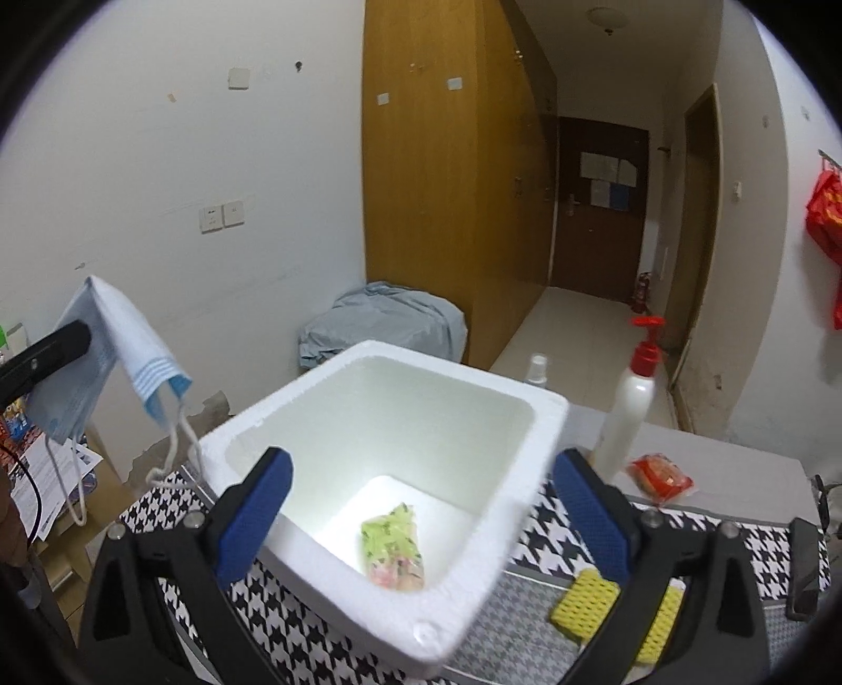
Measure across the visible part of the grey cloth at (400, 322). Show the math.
True size: about 68.8 cm
Opposite edges: (305, 326), (464, 320)
Size in pixels = sqrt((464 - 305)^2 + (326 - 320)^2) = 159 px
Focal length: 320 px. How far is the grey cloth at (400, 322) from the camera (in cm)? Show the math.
Depth = focal length * true size / size in pixels = 320 * 68.8 / 159 = 138.5 cm
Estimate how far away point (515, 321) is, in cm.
234.9
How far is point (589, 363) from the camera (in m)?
2.051
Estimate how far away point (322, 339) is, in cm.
124.4
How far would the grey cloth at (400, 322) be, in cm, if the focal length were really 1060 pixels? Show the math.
Depth = focal length * true size / size in pixels = 1060 * 68.8 / 159 = 458.7 cm
